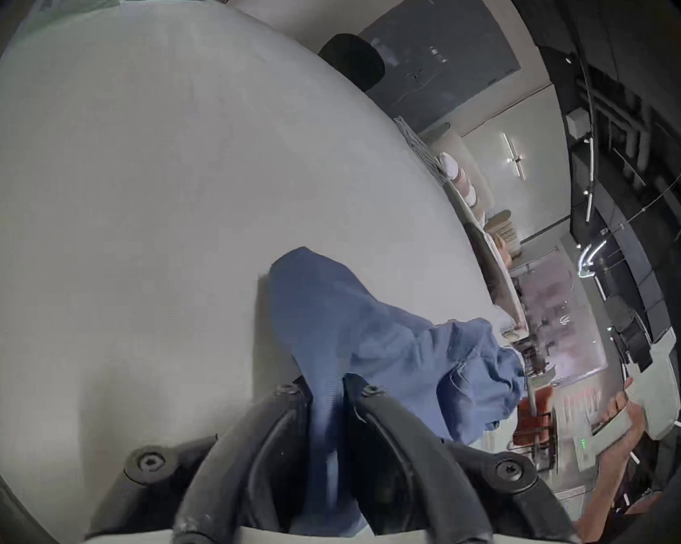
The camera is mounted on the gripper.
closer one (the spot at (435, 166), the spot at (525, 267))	spot at (435, 166)
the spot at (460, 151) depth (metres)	2.52
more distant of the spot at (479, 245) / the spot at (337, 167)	spot at (479, 245)
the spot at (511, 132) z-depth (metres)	2.31
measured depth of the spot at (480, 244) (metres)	1.67
